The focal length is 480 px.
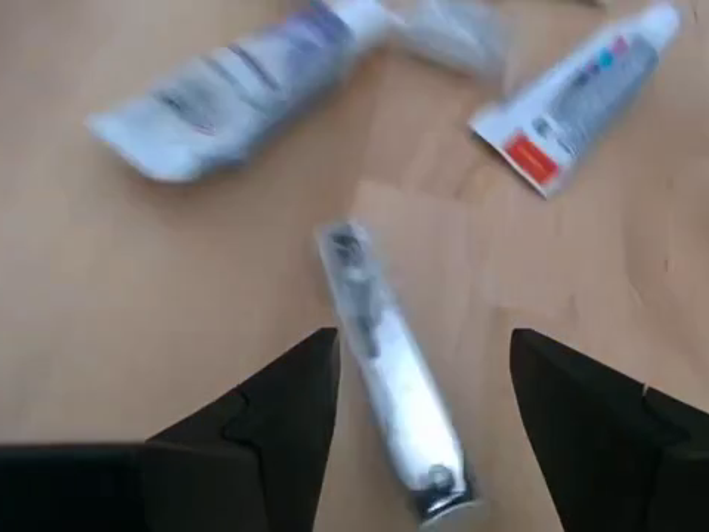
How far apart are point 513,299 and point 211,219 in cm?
9.3

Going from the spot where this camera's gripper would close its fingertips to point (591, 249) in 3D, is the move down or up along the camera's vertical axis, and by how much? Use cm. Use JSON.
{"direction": "up", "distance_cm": 2.6}

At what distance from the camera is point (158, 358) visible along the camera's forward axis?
123 mm

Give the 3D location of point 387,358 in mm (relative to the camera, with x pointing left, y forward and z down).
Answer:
(-9, 123, 24)

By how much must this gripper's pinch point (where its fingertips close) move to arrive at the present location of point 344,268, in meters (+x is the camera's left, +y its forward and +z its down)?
(0.020, 0.026, -0.019)

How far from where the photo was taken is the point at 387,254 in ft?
0.472

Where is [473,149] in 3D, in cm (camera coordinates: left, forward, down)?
(-4.2, 16.5, -4.0)

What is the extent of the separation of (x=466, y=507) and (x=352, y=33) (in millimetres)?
145

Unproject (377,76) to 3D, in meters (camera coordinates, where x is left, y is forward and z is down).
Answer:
(-0.009, 0.174, -0.069)

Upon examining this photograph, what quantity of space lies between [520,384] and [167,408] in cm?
8.3

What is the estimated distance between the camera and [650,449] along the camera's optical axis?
0.056m

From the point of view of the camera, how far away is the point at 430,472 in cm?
11.1

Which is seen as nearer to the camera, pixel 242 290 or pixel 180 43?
pixel 242 290

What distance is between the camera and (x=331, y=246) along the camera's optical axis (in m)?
0.138

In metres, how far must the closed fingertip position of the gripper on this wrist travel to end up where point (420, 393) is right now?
0.016

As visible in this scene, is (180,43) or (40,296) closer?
(40,296)

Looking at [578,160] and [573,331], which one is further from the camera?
[578,160]

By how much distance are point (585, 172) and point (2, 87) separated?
0.192 metres

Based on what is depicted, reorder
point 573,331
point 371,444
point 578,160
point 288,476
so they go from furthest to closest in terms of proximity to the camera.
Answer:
point 578,160 > point 573,331 > point 371,444 > point 288,476

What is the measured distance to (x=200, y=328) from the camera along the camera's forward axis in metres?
0.128

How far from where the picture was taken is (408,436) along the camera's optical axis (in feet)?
0.376

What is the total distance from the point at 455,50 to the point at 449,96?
0.018 meters

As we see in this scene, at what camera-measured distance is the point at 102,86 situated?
15.7cm

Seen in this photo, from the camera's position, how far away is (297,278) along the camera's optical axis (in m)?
0.137

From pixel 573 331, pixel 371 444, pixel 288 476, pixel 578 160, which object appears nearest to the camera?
pixel 288 476

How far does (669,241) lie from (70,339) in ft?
0.613

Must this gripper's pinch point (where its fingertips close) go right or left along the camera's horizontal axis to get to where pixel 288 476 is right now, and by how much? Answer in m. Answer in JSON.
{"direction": "left", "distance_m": 0.027}
